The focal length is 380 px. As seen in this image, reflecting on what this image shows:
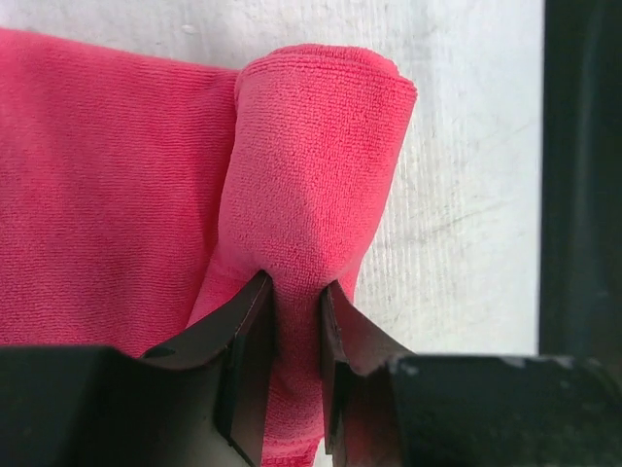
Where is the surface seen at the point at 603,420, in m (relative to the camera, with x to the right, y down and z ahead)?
(0.024, 0.015, 0.030)

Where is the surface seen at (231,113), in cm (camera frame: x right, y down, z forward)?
(-3.1, -4.9, 15.1)

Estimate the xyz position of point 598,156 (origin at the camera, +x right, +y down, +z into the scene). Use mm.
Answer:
(218, -62, 284)

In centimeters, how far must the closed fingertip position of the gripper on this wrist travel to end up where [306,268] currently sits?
3.0

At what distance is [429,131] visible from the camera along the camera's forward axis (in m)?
0.207

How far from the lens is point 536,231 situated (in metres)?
0.264

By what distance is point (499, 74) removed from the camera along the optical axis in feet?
0.736

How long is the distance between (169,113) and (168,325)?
8.3 centimetres

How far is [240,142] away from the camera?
0.124 m

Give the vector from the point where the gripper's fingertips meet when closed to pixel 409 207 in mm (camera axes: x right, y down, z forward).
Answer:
(60, -34, 59)

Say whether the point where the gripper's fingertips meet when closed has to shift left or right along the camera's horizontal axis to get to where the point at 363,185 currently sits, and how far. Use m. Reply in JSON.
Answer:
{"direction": "right", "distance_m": 0.023}

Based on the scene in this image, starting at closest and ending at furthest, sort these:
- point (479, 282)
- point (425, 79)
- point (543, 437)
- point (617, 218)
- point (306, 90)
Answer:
point (543, 437), point (306, 90), point (425, 79), point (479, 282), point (617, 218)

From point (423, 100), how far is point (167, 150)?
13.4 centimetres

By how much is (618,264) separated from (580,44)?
18.6 centimetres

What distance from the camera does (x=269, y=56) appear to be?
11.7 centimetres

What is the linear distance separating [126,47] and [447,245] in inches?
7.40

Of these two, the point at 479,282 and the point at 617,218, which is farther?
the point at 617,218

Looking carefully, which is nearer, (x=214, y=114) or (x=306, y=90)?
(x=306, y=90)

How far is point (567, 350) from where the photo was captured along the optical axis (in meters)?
0.306

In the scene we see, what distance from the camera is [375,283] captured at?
20.6 cm

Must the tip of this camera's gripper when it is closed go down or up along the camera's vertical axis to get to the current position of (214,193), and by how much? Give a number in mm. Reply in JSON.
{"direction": "up", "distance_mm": 35}

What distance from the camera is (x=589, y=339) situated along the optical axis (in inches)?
12.60

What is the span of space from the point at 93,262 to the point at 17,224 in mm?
26

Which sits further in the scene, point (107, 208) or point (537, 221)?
point (537, 221)

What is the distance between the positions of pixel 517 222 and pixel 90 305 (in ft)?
0.819

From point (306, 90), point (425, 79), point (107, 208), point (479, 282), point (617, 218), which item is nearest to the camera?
point (306, 90)

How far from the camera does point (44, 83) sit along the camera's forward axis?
0.403 feet
